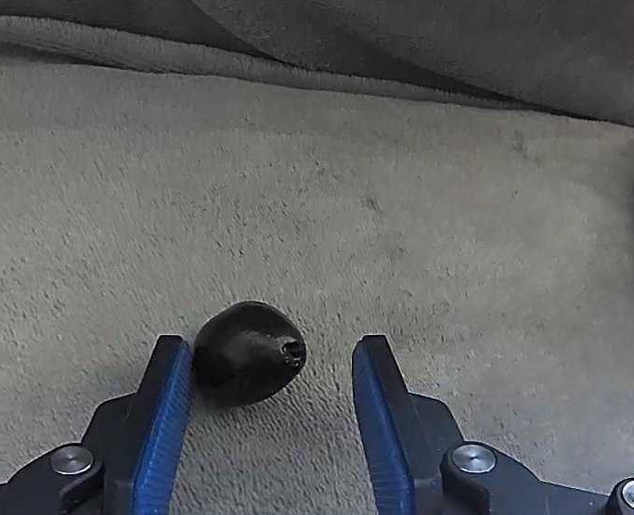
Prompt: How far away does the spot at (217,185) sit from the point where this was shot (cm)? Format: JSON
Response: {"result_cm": 16.4}

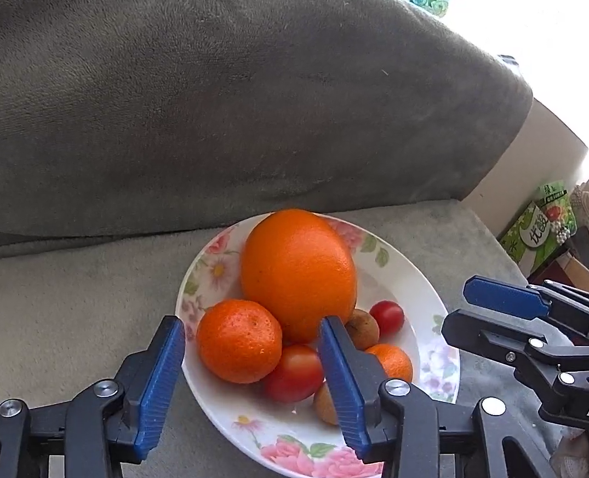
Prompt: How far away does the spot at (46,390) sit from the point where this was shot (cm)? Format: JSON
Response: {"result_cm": 12.7}

